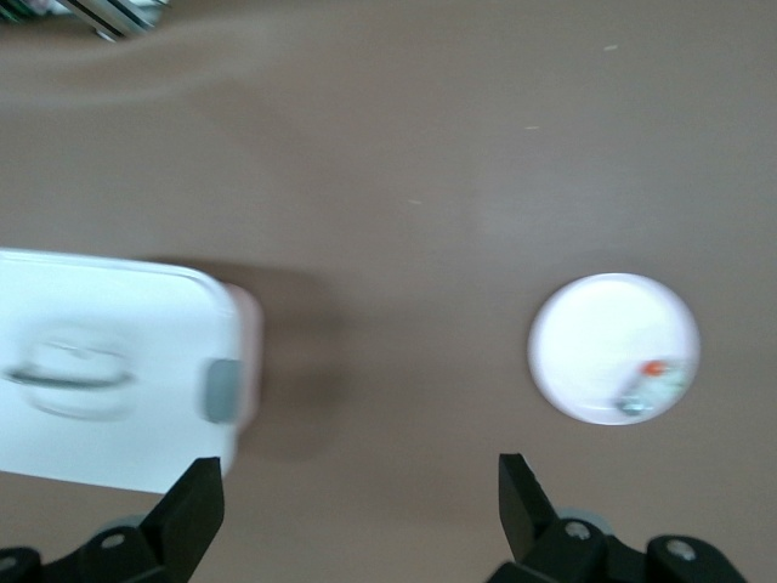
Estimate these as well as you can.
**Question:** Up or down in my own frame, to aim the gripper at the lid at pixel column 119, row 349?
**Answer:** down

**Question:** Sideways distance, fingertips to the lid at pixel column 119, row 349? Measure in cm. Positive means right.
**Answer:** -26.6

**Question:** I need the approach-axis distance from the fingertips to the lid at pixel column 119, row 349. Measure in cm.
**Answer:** 31.8

